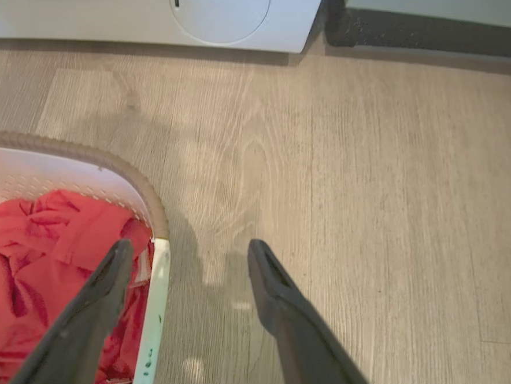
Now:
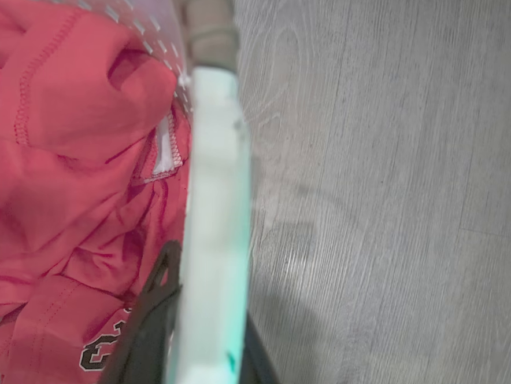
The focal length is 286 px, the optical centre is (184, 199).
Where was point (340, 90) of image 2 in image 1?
[315, 196]
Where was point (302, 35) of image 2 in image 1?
[269, 146]
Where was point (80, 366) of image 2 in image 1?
out of view
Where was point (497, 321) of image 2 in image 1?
out of view
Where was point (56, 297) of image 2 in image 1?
out of view
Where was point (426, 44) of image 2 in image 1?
[393, 148]
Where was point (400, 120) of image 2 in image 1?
[384, 223]
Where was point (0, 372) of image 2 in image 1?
out of view
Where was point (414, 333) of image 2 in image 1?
out of view
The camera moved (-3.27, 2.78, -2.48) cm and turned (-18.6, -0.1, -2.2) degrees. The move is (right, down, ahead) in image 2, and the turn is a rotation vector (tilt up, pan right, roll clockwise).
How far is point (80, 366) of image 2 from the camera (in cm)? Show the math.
Match in image 1: out of view, so can't triangulate
Depth by eye: about 15.7 cm
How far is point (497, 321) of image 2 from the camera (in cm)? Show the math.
Match in image 1: out of view, so can't triangulate
Depth by eye: about 34.0 cm
